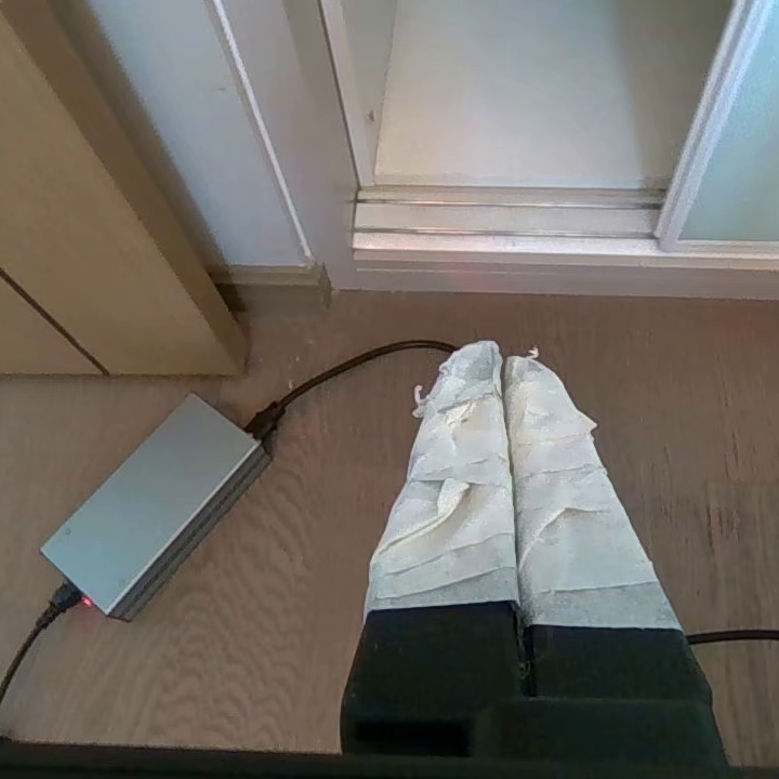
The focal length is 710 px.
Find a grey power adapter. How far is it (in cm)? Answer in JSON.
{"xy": [156, 502], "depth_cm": 69.1}
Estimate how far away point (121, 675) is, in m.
0.68
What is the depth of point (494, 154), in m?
0.84
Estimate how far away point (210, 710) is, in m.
0.66
